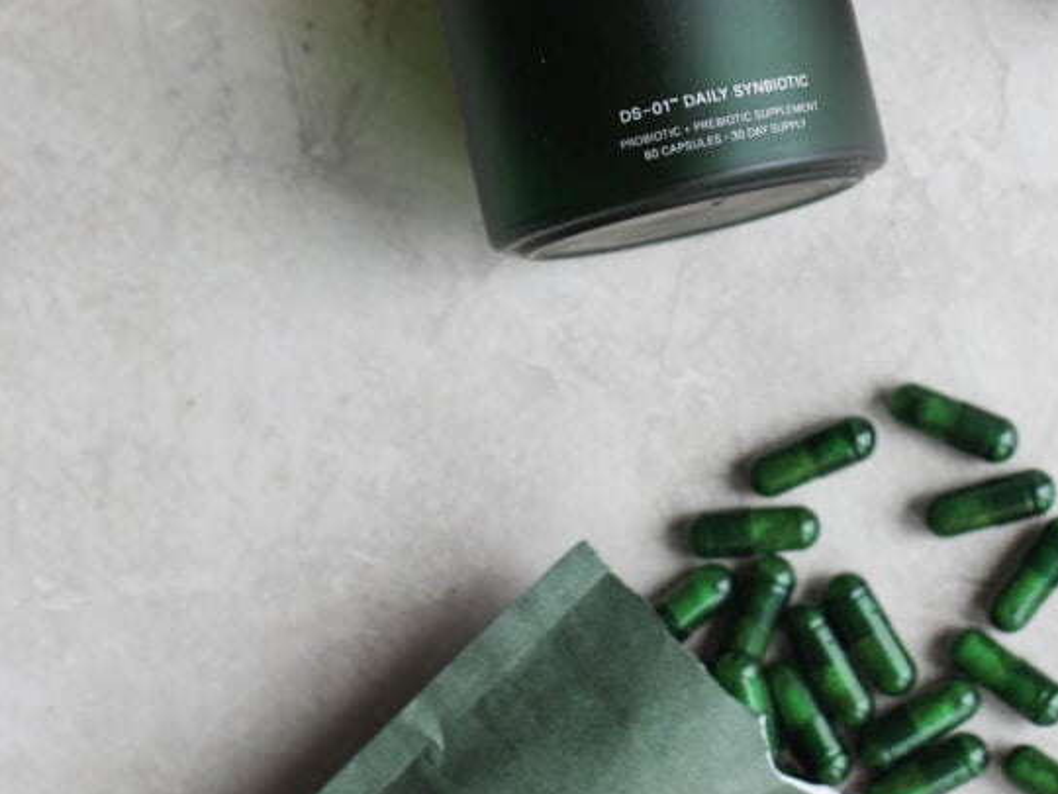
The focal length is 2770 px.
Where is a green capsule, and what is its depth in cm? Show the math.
Location: (955, 422)
Edge pixels: (890, 395), (1015, 446)
Apparent size = sqrt((1015 - 890)^2 + (446 - 395)^2) = 135 px
Physical size: about 2.3 cm
Depth = focal length * physical size / apparent size = 2770 * 2.3 / 135 = 47.2 cm
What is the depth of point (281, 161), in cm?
47.9
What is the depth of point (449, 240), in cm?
48.0
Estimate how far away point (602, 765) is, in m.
0.453
